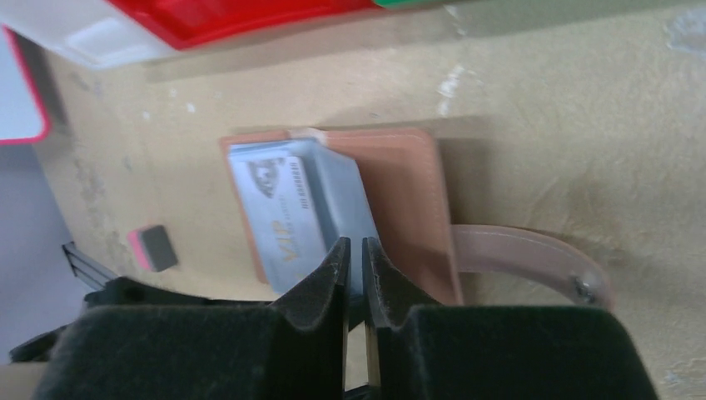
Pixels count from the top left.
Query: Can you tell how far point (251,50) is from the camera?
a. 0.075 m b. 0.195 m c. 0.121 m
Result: b. 0.195 m
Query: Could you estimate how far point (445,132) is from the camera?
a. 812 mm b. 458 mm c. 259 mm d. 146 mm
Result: d. 146 mm
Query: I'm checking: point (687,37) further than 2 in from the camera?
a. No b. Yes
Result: b. Yes
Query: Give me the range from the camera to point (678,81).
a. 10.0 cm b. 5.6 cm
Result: a. 10.0 cm
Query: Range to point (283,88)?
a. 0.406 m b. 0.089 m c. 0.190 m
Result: c. 0.190 m
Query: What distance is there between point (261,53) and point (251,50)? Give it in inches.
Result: 0.3 in.
